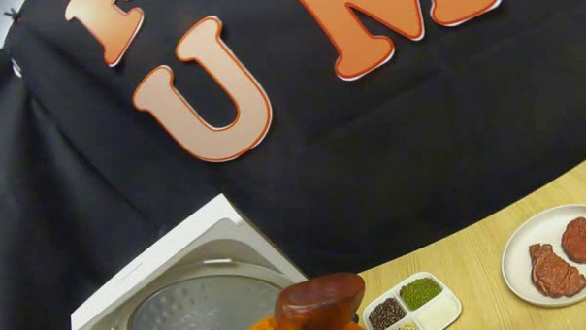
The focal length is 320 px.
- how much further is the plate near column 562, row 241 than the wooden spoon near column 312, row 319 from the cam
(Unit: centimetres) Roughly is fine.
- 26 cm.
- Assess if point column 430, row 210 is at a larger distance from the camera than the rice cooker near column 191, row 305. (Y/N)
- Y.
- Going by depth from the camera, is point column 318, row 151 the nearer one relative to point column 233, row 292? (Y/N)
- N.
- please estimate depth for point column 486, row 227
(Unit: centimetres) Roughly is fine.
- 53 cm.
